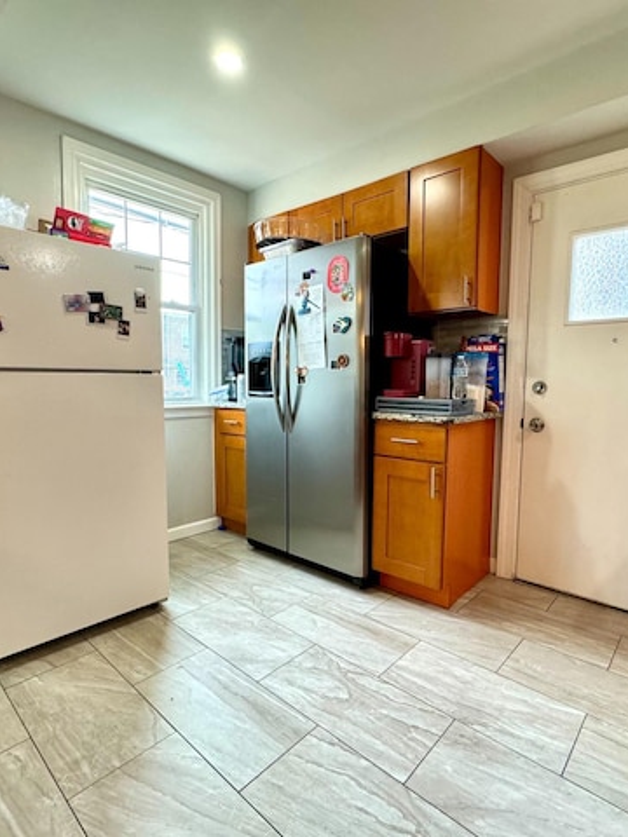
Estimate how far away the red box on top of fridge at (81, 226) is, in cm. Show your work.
Edges: (52, 220), (112, 237)
True size ≈ 26.8 cm
Size in pixels = √((112 - 52)² + (237 - 220)²) = 62 px
Focal length ≈ 440 px
Distance from the camera = focal length · true size / size in pixels = 440 · 26.8 / 62 = 190.2 cm
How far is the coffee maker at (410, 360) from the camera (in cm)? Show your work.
Edges: (406, 332), (406, 397)
True size ≈ 33.5 cm
Size in pixels = 397 - 332 = 65 px
Distance from the camera = focal length · true size / size in pixels = 440 · 33.5 / 65 = 226.8 cm
